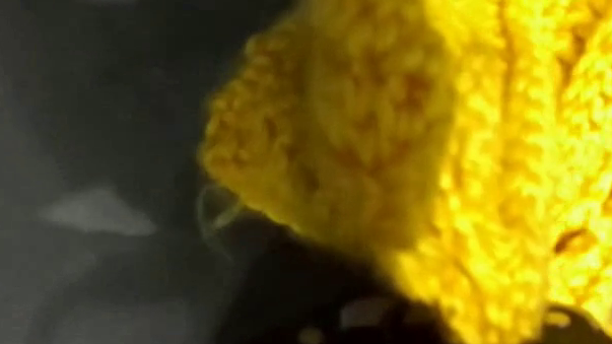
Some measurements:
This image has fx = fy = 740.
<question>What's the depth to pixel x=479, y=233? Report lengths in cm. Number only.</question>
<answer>13.5</answer>
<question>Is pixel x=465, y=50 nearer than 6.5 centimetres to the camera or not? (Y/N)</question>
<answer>N.</answer>
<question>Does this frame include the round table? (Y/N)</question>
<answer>N.</answer>
